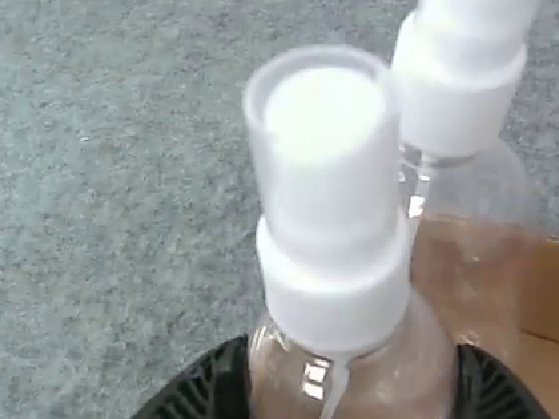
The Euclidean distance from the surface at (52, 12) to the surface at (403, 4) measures 9 inches.
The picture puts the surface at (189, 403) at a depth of 4 inches.
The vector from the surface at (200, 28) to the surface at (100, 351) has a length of 8 inches.
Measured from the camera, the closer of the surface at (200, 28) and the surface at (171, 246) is the surface at (171, 246).
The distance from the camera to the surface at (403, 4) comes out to 13 inches.
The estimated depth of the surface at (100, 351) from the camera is 9 inches.
